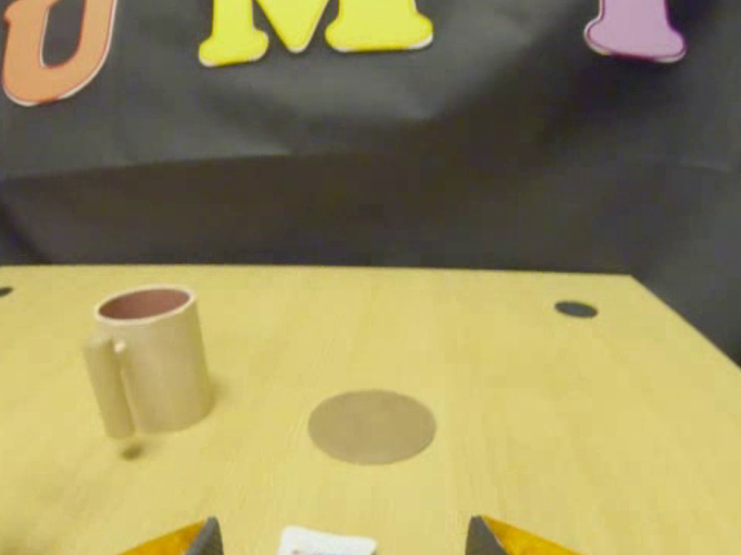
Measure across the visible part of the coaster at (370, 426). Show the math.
Actual span ≈ 9.7 cm
Edges: (309, 426), (434, 426)
Span in pixels = 434 − 309 = 125 px
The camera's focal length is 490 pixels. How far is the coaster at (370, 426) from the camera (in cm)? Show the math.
Depth = focal length × actual span / span in pixels = 490 × 9.7 / 125 = 38.0 cm
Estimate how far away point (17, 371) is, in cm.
45.0
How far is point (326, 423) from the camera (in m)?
0.372
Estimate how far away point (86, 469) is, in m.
0.310
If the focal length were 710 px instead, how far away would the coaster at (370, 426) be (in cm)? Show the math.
Depth = focal length × actual span / span in pixels = 710 × 9.7 / 125 = 55.1 cm
